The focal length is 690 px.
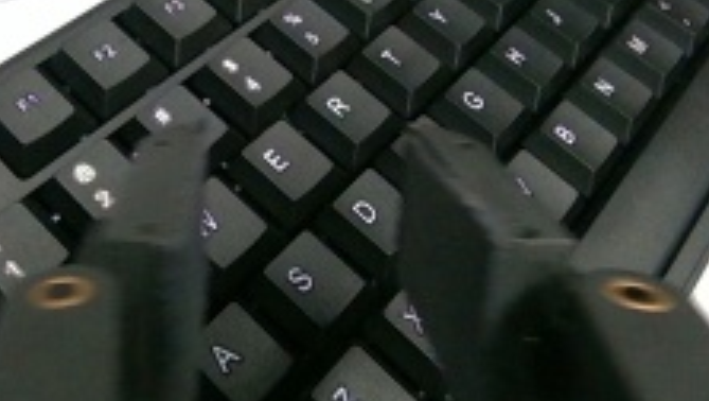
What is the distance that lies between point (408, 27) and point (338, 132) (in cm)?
3.8

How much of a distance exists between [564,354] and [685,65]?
0.439 feet

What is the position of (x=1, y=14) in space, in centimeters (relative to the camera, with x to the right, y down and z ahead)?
(-8.5, -4.5, 15.3)

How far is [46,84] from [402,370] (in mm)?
84

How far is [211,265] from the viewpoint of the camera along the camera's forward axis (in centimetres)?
11.9

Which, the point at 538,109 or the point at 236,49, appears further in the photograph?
the point at 538,109

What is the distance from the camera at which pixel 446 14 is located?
162 millimetres

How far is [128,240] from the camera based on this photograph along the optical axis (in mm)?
67

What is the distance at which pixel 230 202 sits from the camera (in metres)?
0.125

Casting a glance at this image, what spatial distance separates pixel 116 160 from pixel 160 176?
47mm

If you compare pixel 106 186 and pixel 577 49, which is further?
pixel 577 49

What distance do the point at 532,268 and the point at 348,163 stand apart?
68 mm

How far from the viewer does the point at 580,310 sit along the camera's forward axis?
0.236ft

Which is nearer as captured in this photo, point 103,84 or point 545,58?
point 103,84

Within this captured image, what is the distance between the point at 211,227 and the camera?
0.121 meters

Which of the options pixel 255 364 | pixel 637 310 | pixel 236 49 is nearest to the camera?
pixel 637 310

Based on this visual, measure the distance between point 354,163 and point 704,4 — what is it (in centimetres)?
11.2

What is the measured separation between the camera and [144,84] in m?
0.133

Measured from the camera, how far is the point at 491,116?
0.496 ft

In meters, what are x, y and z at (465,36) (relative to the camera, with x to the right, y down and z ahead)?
(0.025, -0.038, 0.160)

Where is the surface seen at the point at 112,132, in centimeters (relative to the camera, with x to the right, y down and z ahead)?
(-4.6, -1.3, 12.7)

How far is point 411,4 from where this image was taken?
6.56 inches

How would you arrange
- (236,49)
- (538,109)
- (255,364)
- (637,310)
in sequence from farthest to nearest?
1. (538,109)
2. (236,49)
3. (255,364)
4. (637,310)
